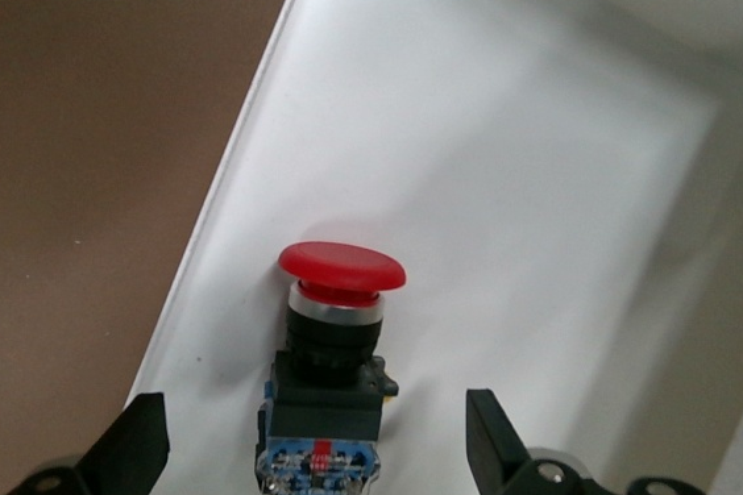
Prompt: left or right of the jaws: the pulled-out shallow white plastic drawer @ (518, 199)
Response: right

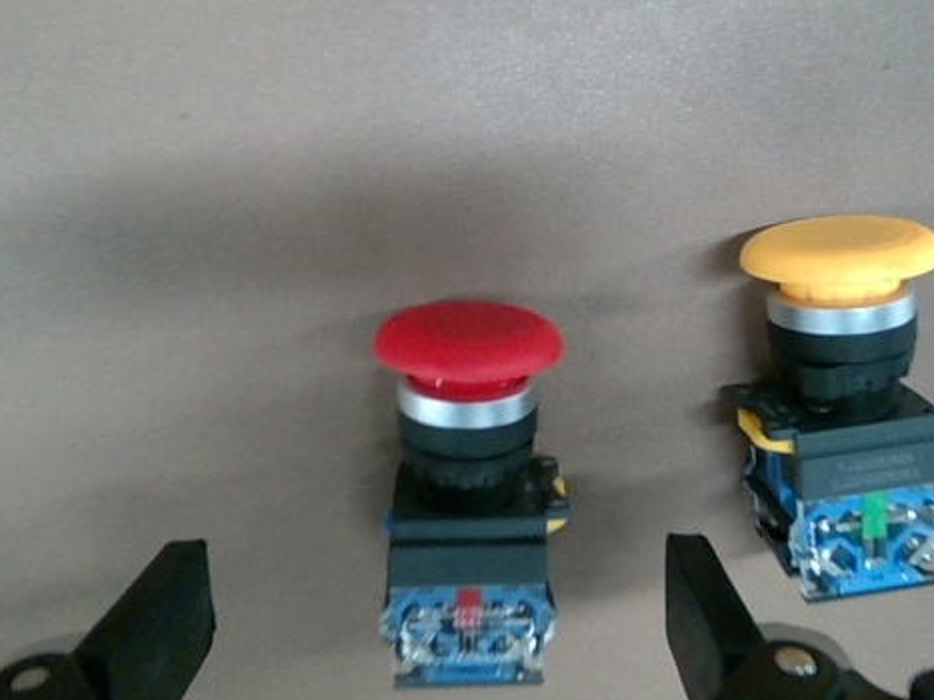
Prompt: left or right of the jaws: the orange-capped button @ (845, 397)
Response: right

